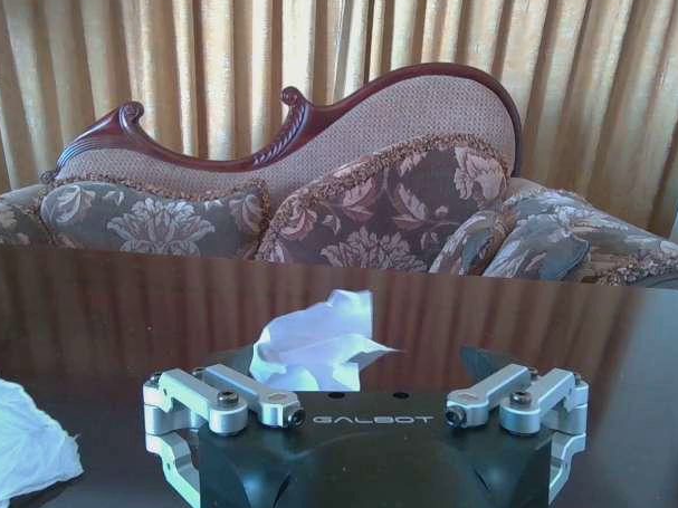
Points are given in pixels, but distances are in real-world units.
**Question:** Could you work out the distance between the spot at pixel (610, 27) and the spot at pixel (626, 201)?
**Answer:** They're about 80 centimeters apart.

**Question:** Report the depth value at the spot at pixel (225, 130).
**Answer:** The camera is 202 centimeters from the spot at pixel (225, 130).

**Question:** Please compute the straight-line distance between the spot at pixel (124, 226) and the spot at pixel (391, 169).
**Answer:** 82 centimeters or so.

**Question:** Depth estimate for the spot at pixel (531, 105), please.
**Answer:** It's roughly 201 centimeters from the lens.

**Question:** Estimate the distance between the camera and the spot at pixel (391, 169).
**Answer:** I'd estimate 129 centimeters.

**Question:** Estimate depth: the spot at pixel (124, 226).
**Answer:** It's roughly 132 centimeters from the lens.

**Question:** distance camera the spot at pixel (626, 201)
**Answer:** About 213 centimeters from the camera.

